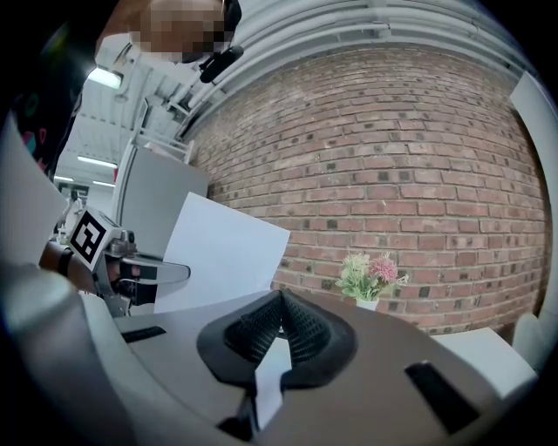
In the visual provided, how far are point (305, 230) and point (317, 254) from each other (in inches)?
4.46

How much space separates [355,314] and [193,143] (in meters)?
1.767

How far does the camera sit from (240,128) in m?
0.866

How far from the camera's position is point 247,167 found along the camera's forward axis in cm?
76.7

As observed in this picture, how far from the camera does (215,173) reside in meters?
0.952

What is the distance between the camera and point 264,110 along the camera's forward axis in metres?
0.758

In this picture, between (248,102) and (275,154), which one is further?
(248,102)

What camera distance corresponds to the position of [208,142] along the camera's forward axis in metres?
1.118

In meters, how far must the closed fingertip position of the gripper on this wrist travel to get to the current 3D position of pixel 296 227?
0.471

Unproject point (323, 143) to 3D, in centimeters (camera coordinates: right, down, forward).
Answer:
(19.6, -36.8, 53.4)

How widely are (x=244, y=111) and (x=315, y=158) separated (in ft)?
2.769

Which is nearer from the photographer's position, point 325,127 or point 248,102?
point 325,127

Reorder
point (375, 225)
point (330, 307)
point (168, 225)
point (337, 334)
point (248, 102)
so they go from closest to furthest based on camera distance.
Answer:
point (337, 334) < point (330, 307) < point (375, 225) < point (168, 225) < point (248, 102)

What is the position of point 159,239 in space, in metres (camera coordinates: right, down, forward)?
(-0.690, 0.096, 0.587)

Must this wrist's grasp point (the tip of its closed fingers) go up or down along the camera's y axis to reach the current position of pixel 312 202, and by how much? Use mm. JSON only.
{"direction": "up", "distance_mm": 141}

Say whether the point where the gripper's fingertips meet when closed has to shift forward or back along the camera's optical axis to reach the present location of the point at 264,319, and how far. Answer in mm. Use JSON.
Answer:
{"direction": "back", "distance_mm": 27}

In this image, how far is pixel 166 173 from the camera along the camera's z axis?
60.4cm

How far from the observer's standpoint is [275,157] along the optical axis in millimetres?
664

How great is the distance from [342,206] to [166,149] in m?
1.693

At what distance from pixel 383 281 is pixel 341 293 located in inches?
9.31

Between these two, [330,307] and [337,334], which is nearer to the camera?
[337,334]

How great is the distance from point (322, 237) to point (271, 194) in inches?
12.80

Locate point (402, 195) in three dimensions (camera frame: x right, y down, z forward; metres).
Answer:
(0.439, -0.100, 0.371)

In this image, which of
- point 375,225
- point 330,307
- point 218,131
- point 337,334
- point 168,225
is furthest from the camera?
point 218,131

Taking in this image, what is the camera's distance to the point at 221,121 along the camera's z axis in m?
1.062

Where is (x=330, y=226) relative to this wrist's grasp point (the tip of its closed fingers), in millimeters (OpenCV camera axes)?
(202, -41, 391)

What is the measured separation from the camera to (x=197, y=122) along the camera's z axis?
148.8 centimetres
